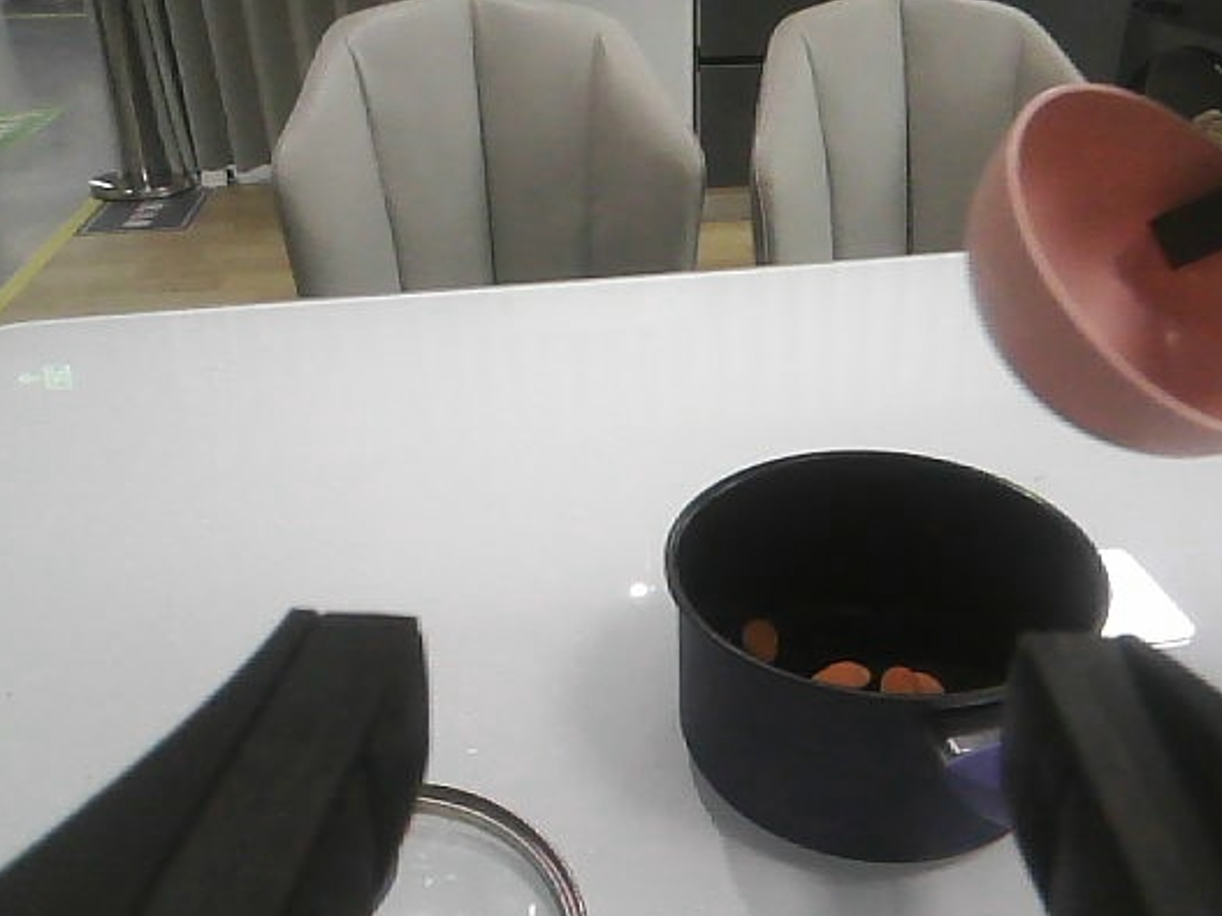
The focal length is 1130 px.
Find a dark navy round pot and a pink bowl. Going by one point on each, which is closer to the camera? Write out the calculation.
Dark navy round pot: pixel (882, 557), depth ~ 53.6 cm
Pink bowl: pixel (1206, 355), depth ~ 40.5 cm
Compare the depths: 40.5 < 53.6
Answer: pink bowl
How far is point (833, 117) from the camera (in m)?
1.405
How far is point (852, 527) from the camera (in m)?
0.532
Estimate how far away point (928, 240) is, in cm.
149.3
